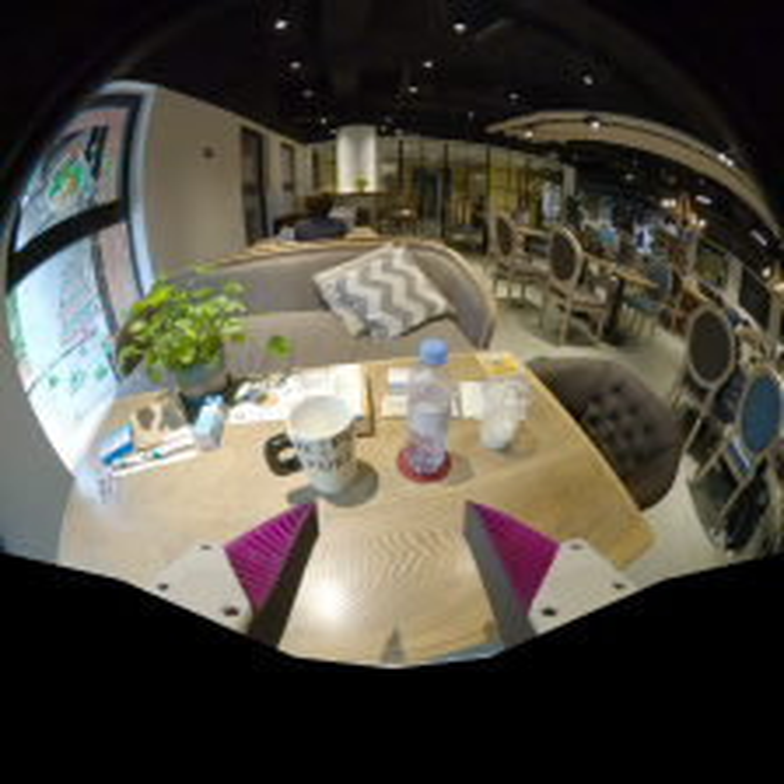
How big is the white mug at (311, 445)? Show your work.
Physical size: about 11.5 cm
Endpoints: (311, 400), (311, 481)
Apparent size = 481 - 400 = 81 px
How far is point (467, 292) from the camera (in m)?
1.29
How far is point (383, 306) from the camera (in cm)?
127.6
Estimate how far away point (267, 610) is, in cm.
6.7
